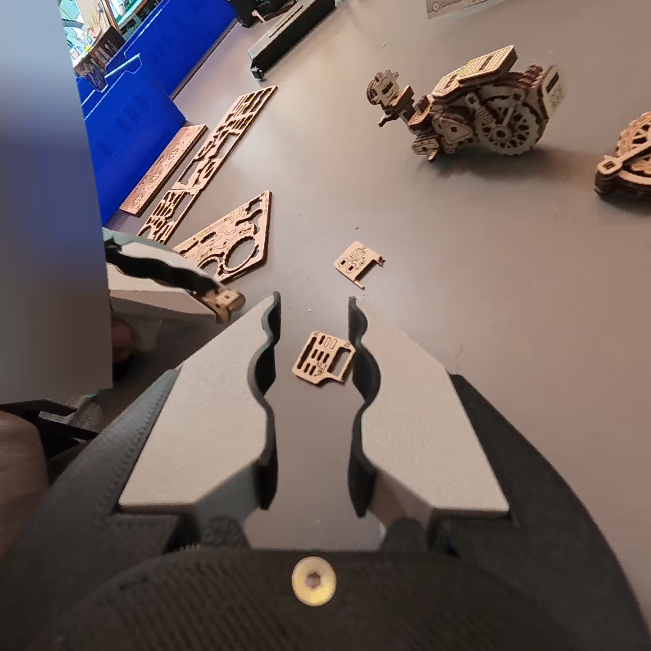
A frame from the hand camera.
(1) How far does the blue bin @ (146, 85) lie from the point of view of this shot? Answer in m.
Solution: 0.548
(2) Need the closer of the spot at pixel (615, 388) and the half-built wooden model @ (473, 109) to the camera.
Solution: spot at pixel (615, 388)
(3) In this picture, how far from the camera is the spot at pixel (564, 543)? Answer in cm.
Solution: 5.9
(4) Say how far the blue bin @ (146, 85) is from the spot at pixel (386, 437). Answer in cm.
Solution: 67.4
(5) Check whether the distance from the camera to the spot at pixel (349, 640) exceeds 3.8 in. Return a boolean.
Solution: false
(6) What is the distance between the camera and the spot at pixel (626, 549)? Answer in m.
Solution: 0.107
